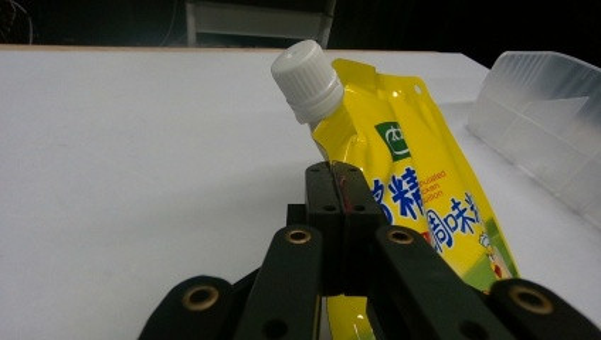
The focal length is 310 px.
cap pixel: (306, 80)
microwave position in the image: no microwave visible
